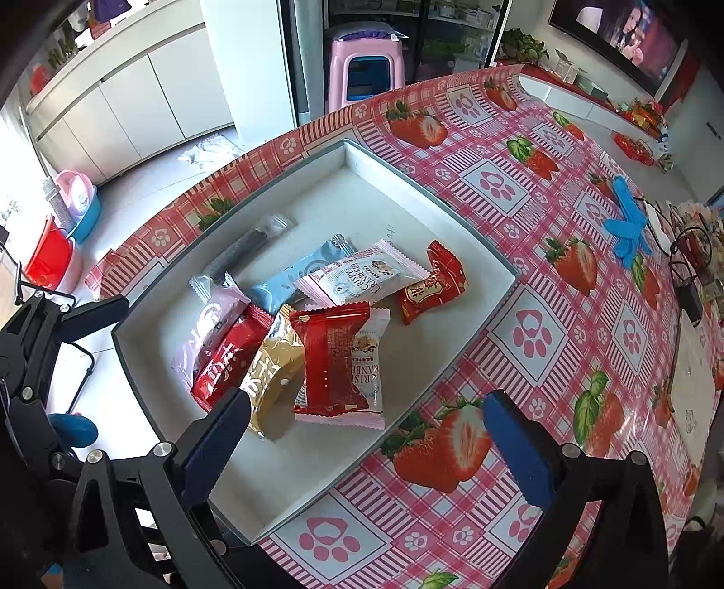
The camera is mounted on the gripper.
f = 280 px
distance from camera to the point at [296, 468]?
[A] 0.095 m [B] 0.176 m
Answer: [B]
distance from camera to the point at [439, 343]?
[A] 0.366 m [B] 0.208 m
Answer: [B]
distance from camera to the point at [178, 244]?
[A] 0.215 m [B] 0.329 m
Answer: [A]
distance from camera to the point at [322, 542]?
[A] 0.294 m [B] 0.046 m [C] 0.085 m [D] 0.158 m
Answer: [D]
